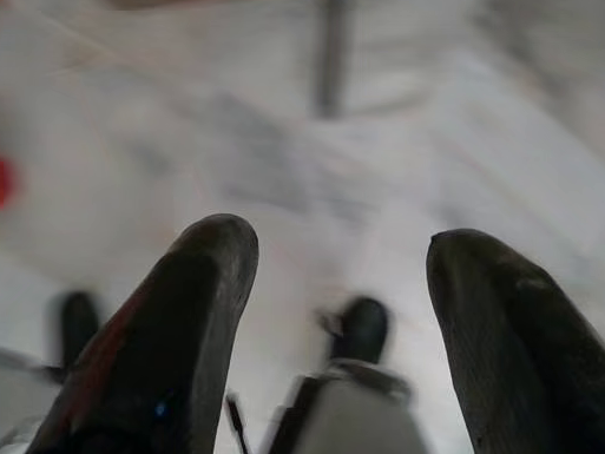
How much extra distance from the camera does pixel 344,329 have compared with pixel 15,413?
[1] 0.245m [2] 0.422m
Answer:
1
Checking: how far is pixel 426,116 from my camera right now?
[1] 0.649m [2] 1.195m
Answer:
1
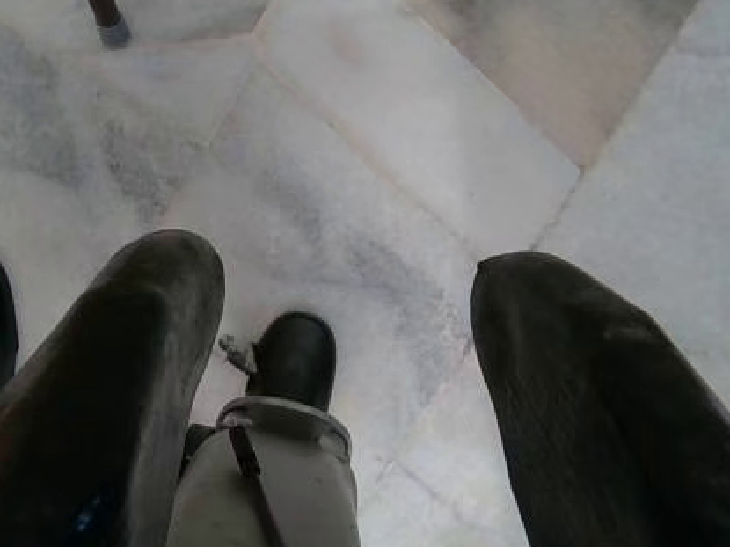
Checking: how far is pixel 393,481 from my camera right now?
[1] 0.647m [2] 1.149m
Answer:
1
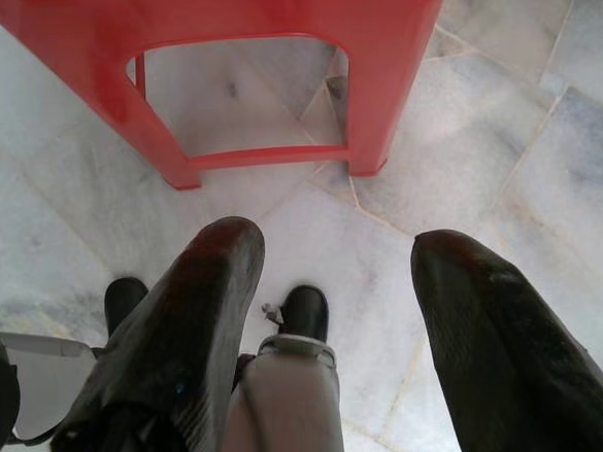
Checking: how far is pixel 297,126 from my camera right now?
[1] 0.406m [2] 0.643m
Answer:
2
